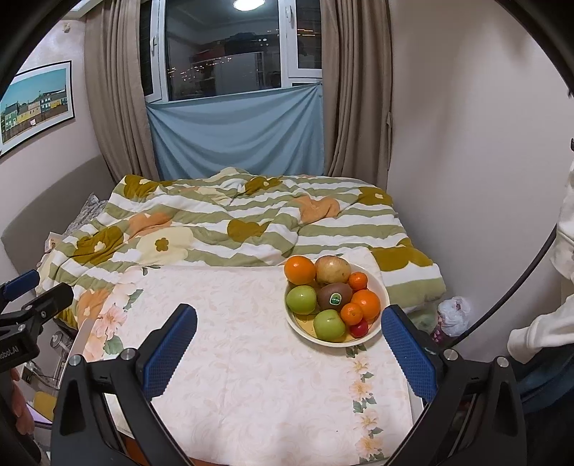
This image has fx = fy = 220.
The distance from the kiwi at (334, 295) to the cream bowl at (381, 287) is 11 cm.
The straight-line distance between the small tangerine at (358, 280) and the green apple at (301, 299) is 11 cm.
Checking the quilt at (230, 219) against the cream bowl, the farther from the camera turns out to be the quilt.
Ranking the kiwi and the worktop by depth, the farther comes out as the kiwi.
As the crow flies, the worktop at (258, 387) to the small red fruit at (359, 328) is 19 cm.
